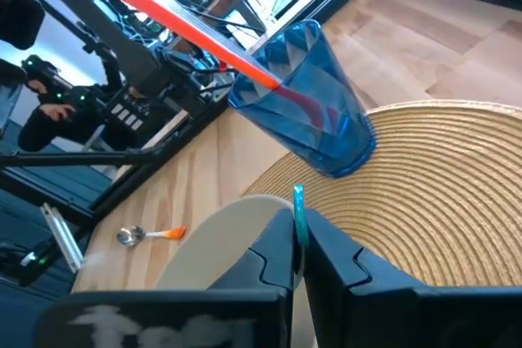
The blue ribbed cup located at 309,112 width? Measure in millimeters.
Maybe 72 mm.
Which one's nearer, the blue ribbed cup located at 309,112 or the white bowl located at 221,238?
The blue ribbed cup is the nearer one.
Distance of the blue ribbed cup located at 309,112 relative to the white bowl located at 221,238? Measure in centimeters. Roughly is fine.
The distance is about 13 cm.
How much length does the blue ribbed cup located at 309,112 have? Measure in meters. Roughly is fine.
0.13 m or so.
